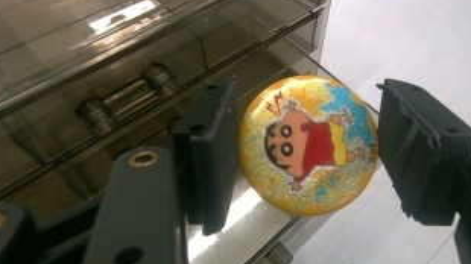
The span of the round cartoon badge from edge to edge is 44 mm.
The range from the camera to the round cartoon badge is 103 mm.
